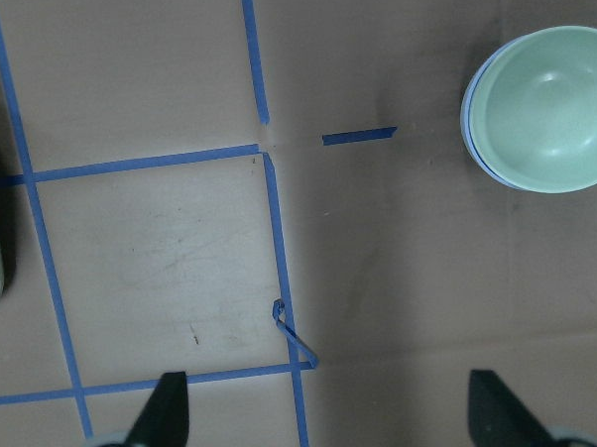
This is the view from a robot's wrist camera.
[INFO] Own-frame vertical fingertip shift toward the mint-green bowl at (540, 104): up
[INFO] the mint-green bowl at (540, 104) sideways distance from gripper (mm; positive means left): -222
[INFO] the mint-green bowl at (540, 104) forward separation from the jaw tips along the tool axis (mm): 290
